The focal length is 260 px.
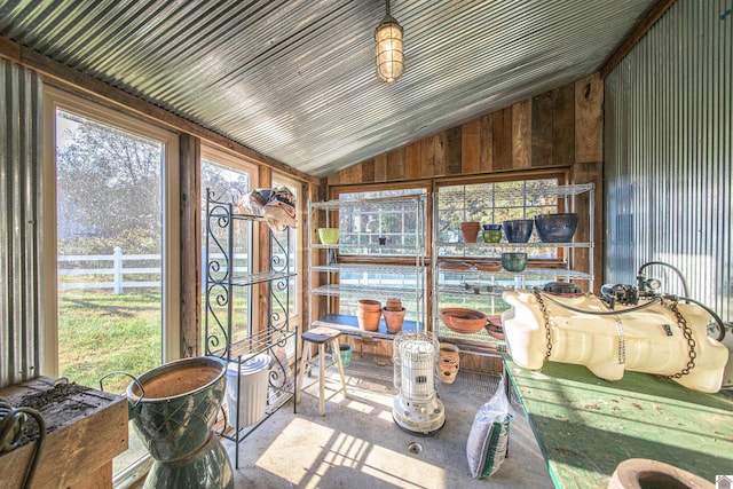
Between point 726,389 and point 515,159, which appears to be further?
point 515,159

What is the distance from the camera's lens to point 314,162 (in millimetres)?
2568

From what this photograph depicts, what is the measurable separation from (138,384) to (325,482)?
1.11m

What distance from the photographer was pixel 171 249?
161cm

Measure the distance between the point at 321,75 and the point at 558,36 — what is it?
146 centimetres

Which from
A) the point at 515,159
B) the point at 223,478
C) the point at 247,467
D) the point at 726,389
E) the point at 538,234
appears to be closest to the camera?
the point at 726,389

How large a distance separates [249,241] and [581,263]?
9.15ft

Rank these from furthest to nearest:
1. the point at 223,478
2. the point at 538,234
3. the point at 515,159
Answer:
the point at 515,159 > the point at 538,234 > the point at 223,478

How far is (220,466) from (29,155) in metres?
1.54

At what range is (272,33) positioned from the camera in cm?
112

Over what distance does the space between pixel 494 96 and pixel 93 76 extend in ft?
8.16

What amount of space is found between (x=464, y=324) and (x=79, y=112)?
2.62m

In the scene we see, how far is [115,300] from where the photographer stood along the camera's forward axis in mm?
1356

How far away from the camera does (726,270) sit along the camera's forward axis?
1.10 meters

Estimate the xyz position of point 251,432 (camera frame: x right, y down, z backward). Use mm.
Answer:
(-742, 1211, -1696)

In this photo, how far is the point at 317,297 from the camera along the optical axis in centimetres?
303

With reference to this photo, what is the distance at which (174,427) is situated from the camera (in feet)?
3.50

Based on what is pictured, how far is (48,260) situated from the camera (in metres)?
1.12

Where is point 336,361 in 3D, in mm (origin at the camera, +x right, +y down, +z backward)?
(-278, 1069, -2408)

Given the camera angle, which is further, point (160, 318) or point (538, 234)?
point (538, 234)

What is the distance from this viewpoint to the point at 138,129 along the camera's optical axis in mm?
1438

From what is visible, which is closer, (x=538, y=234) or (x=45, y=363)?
(x=45, y=363)

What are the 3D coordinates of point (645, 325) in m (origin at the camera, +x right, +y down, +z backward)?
(1.07, 0.31, -1.01)
